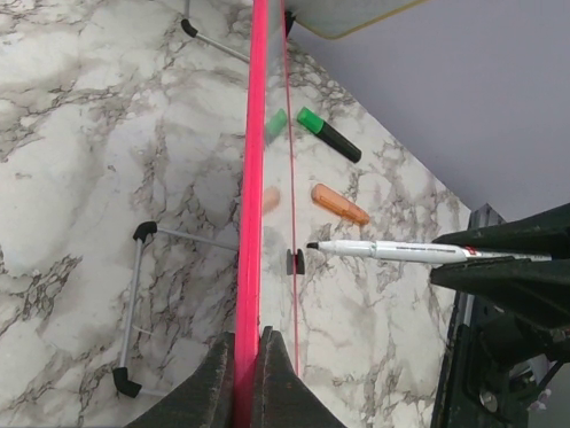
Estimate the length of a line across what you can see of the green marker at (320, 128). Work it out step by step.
Physical span ≈ 10.6 cm
Endpoints: (299, 112), (360, 158)
Span in pixels = √((360 − 299)² + (158 − 112)²) = 76 px
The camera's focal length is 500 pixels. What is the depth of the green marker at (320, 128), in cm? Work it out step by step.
Depth = focal length × physical span ÷ span in pixels = 500 × 10.6 ÷ 76 = 69.7 cm
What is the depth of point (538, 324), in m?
0.273
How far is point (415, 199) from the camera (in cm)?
74.7
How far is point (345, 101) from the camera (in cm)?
77.1
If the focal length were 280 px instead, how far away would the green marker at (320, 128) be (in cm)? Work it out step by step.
Depth = focal length × physical span ÷ span in pixels = 280 × 10.6 ÷ 76 = 39.1 cm
